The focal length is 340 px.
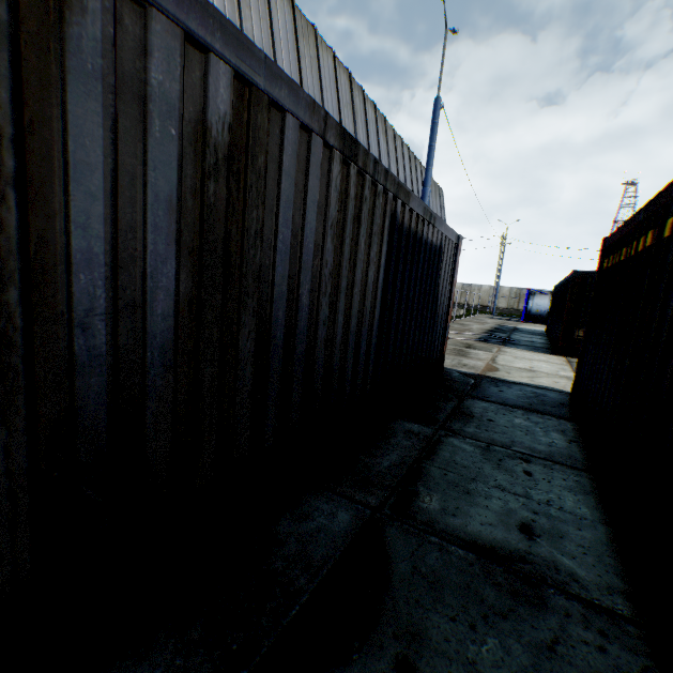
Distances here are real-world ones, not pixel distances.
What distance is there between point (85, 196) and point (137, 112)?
45 cm

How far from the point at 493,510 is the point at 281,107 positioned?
344 centimetres

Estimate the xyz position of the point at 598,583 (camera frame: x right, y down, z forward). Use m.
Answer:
(1.72, 1.62, 2.23)

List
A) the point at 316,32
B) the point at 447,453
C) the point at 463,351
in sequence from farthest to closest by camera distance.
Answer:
the point at 316,32 > the point at 463,351 > the point at 447,453

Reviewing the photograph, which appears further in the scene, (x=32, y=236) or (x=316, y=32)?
(x=316, y=32)

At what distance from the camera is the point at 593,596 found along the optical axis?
2.12 m

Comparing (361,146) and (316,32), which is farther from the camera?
(316,32)

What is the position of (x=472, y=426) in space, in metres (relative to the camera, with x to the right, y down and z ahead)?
(1.89, 1.25, 4.75)

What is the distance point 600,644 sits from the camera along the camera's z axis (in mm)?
1823

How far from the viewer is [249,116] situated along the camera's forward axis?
6.43 feet

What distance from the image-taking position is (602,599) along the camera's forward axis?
6.91 feet

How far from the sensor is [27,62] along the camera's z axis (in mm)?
1140

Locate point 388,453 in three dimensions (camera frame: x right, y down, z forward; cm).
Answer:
(58, 128, 374)

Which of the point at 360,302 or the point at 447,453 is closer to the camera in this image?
the point at 360,302

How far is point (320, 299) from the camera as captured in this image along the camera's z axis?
2.89m

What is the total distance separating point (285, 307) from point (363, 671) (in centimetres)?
205

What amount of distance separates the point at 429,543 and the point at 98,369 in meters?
2.37

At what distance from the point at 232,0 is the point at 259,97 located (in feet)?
36.6

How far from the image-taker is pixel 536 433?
4698mm

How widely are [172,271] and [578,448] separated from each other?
5.01m

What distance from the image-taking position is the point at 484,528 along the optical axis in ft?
8.75

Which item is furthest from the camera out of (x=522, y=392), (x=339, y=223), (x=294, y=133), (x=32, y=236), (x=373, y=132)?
(x=373, y=132)

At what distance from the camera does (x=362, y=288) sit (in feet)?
11.8
